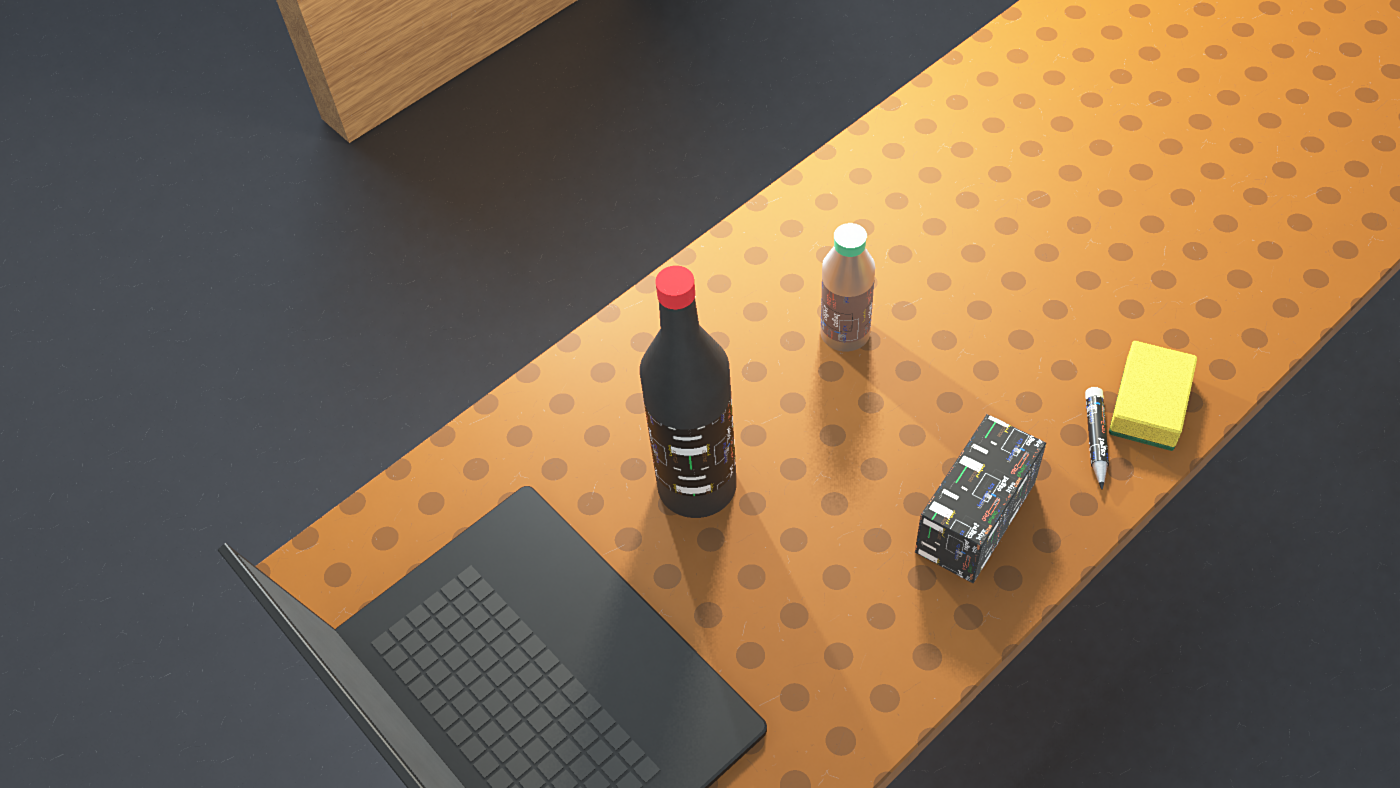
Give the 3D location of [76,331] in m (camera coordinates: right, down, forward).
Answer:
(-1.091, -0.109, 2.373)

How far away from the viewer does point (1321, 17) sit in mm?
1616

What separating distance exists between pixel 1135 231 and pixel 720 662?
65.5 cm

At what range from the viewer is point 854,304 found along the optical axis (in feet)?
4.297

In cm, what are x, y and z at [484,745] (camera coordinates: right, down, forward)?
(-18.1, 29.6, 114.1)

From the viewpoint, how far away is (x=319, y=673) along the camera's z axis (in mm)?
970

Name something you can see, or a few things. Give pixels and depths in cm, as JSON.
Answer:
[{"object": "laptop", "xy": [520, 667], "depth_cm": 117.9}, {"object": "marker", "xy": [1097, 433], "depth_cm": 128.0}]

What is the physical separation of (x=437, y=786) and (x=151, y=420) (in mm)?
1484

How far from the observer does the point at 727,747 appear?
1.128 metres

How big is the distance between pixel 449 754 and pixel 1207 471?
1.384 metres

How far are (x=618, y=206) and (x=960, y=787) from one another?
119.5cm

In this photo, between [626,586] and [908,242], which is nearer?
[626,586]

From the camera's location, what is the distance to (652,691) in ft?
3.806

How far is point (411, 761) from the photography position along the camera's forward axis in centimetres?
96.5

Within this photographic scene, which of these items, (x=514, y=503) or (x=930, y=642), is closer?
(x=930, y=642)

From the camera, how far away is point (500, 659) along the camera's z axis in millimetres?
1185

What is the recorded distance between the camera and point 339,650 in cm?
111.3
